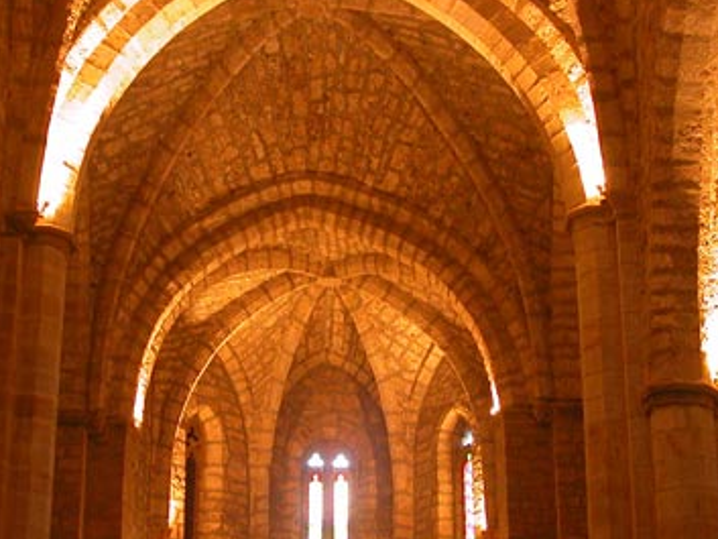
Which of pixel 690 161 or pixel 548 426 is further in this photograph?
pixel 548 426

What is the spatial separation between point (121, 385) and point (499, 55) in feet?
23.9

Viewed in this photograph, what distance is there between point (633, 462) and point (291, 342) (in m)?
13.9

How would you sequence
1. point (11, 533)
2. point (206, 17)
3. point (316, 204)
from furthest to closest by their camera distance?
point (316, 204) → point (206, 17) → point (11, 533)

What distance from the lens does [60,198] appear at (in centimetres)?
1313

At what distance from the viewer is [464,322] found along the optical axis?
20.6 m

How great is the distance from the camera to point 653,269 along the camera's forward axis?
1209 centimetres

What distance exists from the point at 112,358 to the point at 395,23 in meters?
5.53

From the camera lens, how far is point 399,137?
19.1 meters

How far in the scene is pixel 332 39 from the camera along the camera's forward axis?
17932 millimetres

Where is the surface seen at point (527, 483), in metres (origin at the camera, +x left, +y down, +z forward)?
(-2.09, 2.64, 18.71)

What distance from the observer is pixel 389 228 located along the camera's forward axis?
19951 mm

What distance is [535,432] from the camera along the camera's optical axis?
62.0 feet

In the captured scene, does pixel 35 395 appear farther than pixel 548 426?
No

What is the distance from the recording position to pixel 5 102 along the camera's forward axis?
42.7ft

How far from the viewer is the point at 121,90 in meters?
14.1

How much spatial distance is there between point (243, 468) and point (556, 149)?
12896 mm

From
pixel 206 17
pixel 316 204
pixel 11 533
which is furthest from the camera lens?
pixel 316 204

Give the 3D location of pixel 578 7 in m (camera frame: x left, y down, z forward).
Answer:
(-1.88, -2.25, 13.24)

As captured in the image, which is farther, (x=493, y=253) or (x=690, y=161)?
(x=493, y=253)

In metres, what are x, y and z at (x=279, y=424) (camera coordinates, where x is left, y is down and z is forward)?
(1.35, 2.63, 25.73)

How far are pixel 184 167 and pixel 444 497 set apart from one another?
8197 millimetres

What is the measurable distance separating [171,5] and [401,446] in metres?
12.5
